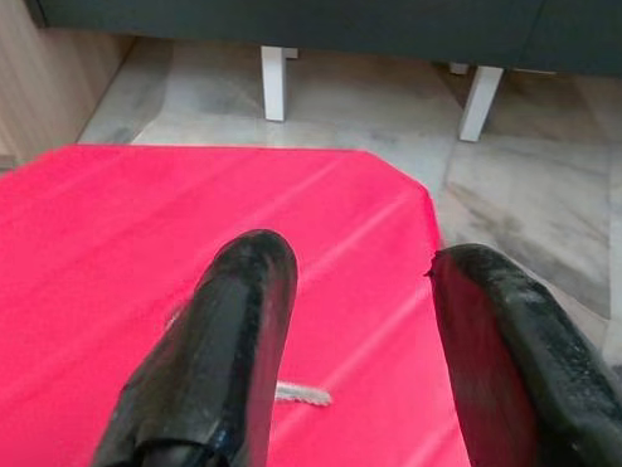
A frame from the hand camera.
In the actual world, the point at (59, 238) is how far from the point at (431, 146)?
About 33.0 inches
How much distance separates the camera from the point at (305, 238)?
About 10.5 inches
Compute the norm of the vector from the point at (56, 417) to the point at (205, 169).
About 6.1 inches
Say how far the point at (61, 320) is from the point at (305, 238).
About 4.8 inches
how far away is the point at (431, 146) from the camera in this shot
About 39.2 inches
Is the point at (61, 320) less than 18 inches from the camera? Return a boolean.
True
